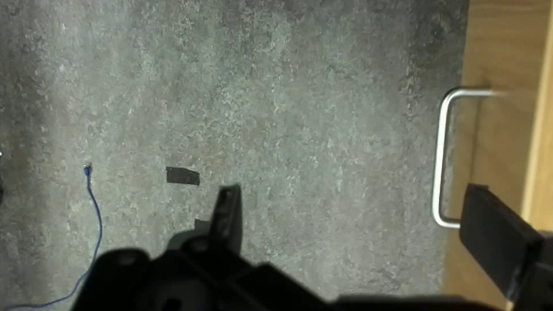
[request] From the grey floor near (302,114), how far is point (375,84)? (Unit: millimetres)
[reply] 196 mm
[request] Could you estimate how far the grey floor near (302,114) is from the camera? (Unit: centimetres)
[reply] 108.0 cm
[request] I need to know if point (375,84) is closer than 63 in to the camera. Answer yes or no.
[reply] Yes
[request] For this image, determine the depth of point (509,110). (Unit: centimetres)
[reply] 25.9 cm
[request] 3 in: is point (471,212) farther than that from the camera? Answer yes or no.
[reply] Yes
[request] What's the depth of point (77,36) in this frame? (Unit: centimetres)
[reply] 112.5 cm
